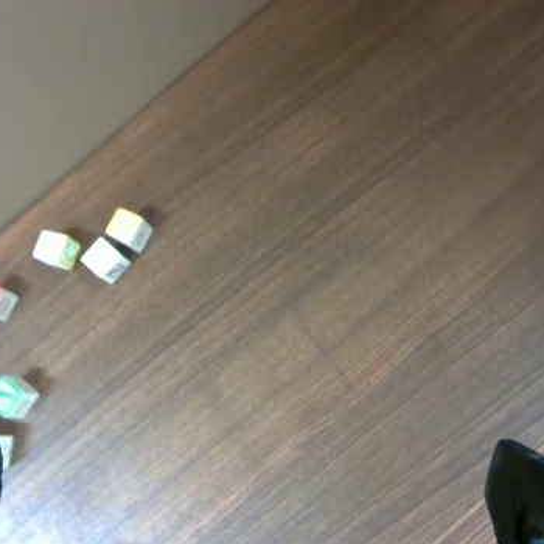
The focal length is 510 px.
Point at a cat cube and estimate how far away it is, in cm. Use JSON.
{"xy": [56, 247], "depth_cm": 51.5}
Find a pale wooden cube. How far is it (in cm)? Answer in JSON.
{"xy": [104, 261], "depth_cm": 50.0}
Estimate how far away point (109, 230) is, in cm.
50.8
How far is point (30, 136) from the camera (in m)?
0.502
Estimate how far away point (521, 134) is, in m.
0.486
